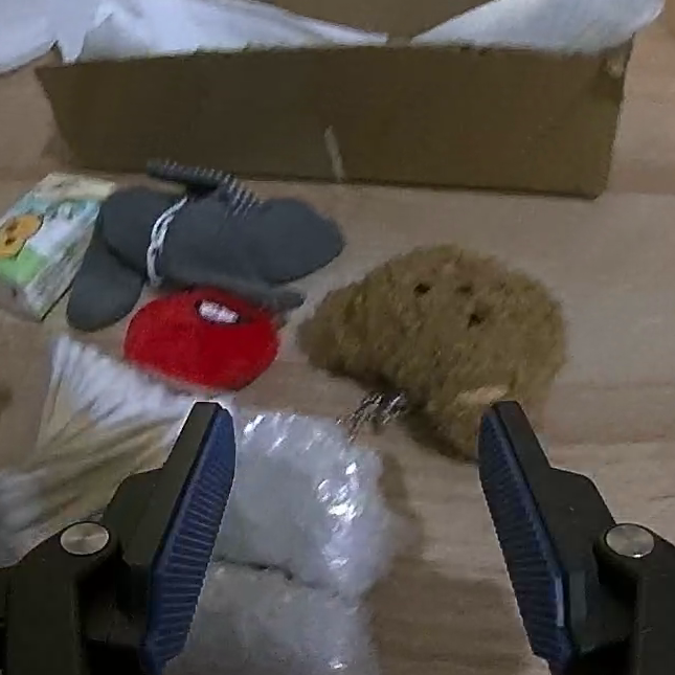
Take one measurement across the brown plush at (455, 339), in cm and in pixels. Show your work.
Real size ≈ 6.6 cm
Edges: (360, 403), (541, 282)
Apparent size = √((541 − 360)² + (403 − 282)²) = 218 px
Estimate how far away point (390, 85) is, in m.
0.230
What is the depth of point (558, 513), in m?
0.084
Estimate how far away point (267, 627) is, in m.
0.114
